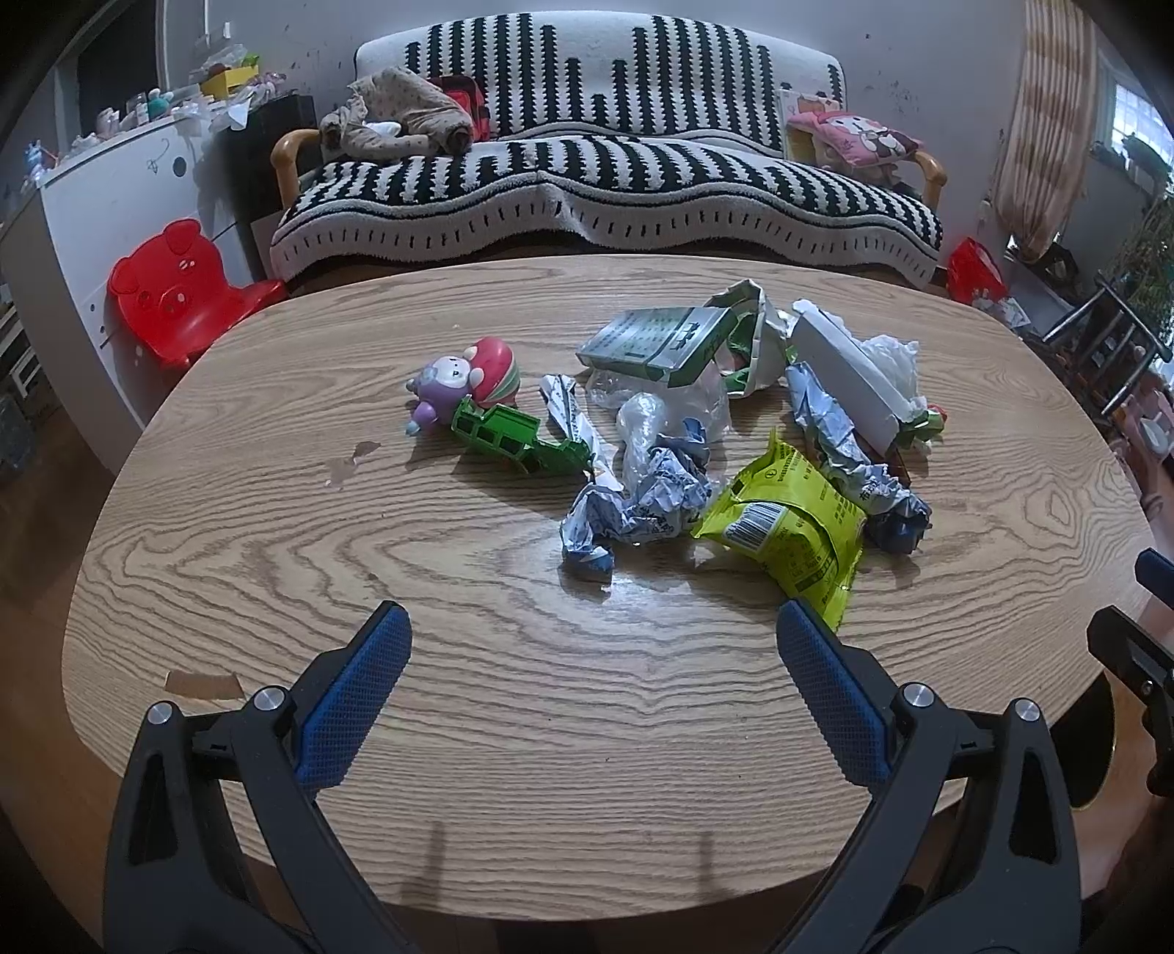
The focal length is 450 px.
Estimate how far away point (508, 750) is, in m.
0.161
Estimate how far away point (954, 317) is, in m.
0.447
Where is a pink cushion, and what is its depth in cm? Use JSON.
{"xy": [862, 140], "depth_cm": 78.9}
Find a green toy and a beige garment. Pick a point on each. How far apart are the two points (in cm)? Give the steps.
Green toy: at (503, 432), depth: about 23.7 cm
Beige garment: at (438, 127), depth: about 75.2 cm
Offset across the image: about 82.4 cm
Depth offset = 75.2 - 23.7 = 51.5 cm
Straight-line distance = sqrt(offset across the image^2 + depth offset^2) = sqrt(82.4^2 + 51.5^2) = 97.2 cm
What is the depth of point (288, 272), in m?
0.766
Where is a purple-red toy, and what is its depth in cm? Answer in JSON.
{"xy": [446, 379], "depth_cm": 25.5}
